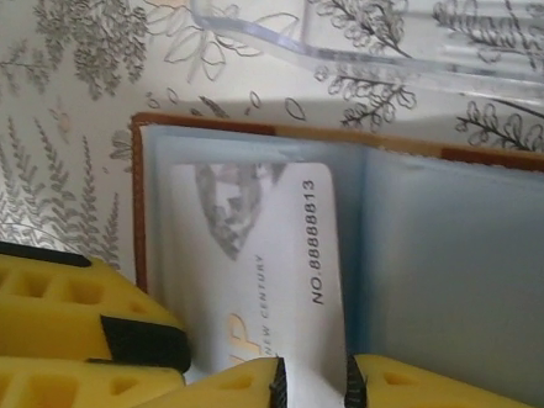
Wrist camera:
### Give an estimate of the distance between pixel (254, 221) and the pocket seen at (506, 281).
Around 5.2 cm, point to point.

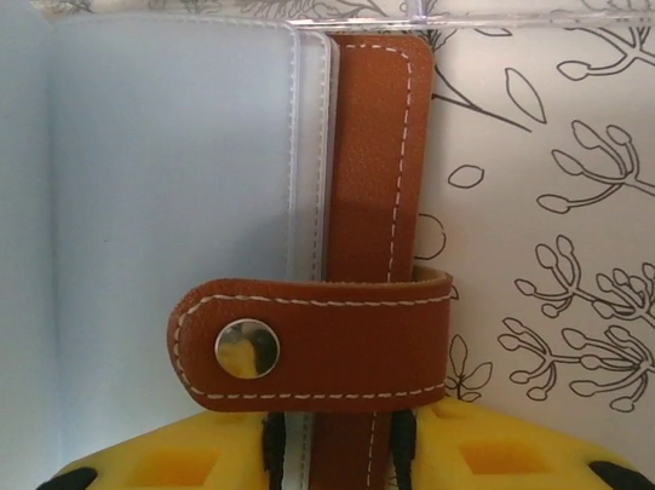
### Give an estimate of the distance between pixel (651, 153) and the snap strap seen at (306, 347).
Around 6.5 cm, point to point.

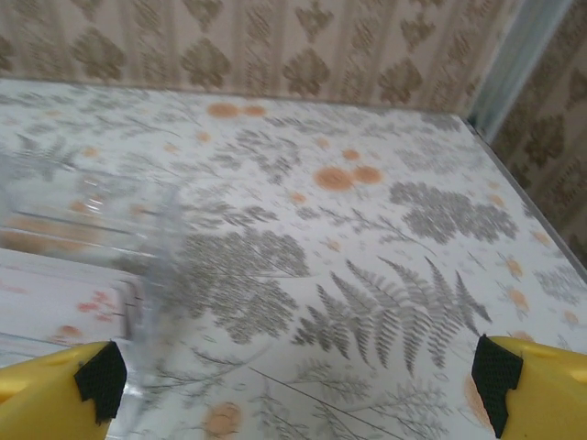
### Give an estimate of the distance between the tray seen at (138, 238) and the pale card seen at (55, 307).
Around 12.1 cm, point to point.

